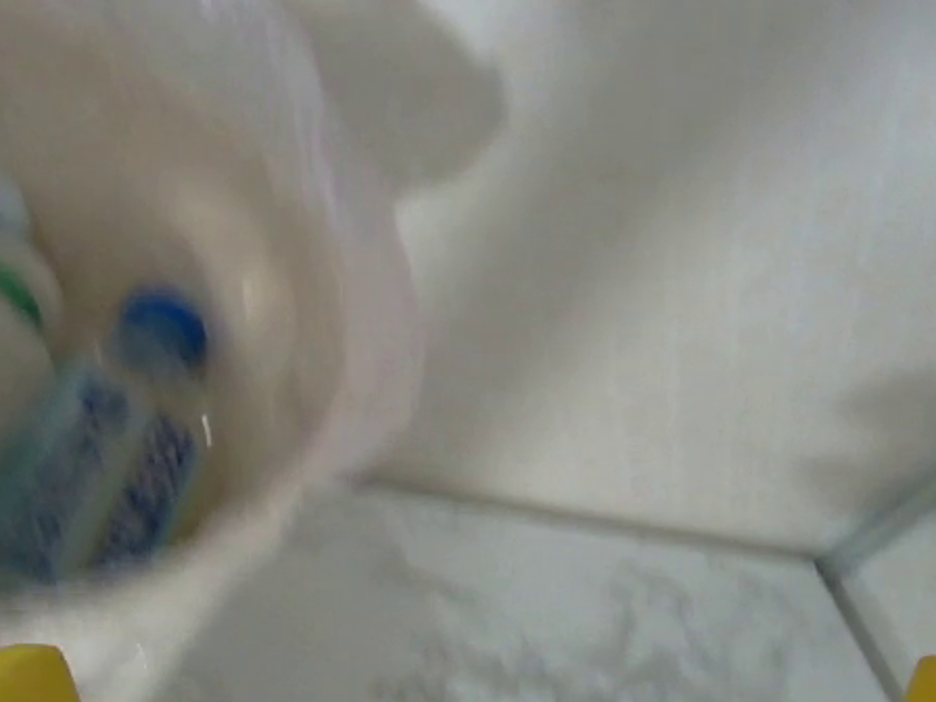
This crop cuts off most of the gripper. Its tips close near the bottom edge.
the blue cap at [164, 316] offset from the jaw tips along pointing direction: 0.22 m
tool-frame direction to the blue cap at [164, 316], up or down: Down
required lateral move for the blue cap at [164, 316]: Left
